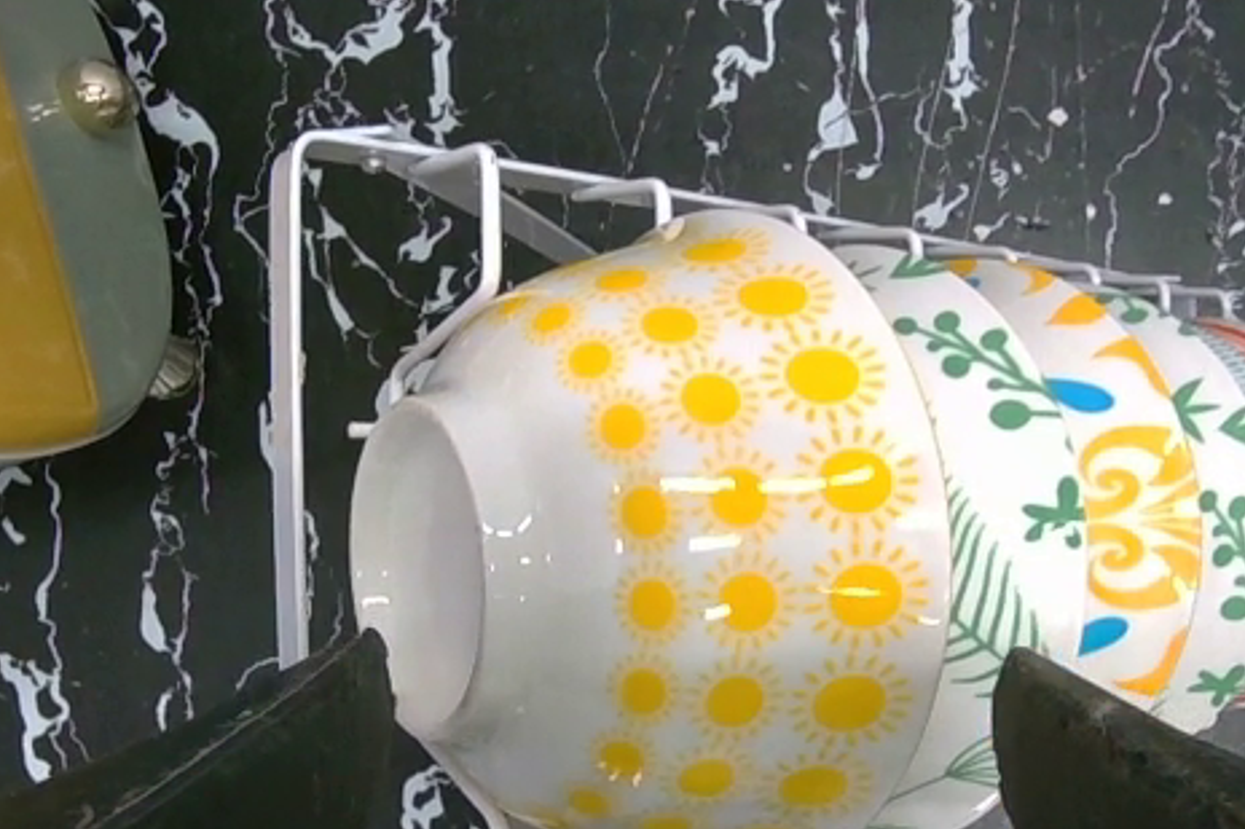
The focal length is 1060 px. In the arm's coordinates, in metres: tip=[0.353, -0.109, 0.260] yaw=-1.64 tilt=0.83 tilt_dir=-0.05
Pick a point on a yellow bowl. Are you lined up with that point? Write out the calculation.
Yellow bowl: pixel (720, 545)
Spot straight below the gripper: (686, 658)
Gap right in the picture ≈ 0.004 m
Gap up in the picture ≈ 0.016 m
Picture right, in the arm's axes = (cos(yaw), sin(yaw)) = (cos(-1.64), sin(-1.64)) = (-0.069, -0.998)
Picture up, in the arm's axes = (-sin(yaw), cos(yaw)) = (0.998, -0.069)
Move = gap right × picture right + gap up × picture up = 0.004 × (-0.069, -0.998) + 0.016 × (0.998, -0.069) = (0.016, -0.005) m
New position = tip + move = (0.353, -0.109) + (0.016, -0.005) = (0.369, -0.114) m
Length of the move = √(0.016² + (-0.005)²) = 0.017 m
Lined up (within 0.02 m)? 0.017 < 0.02, so yes
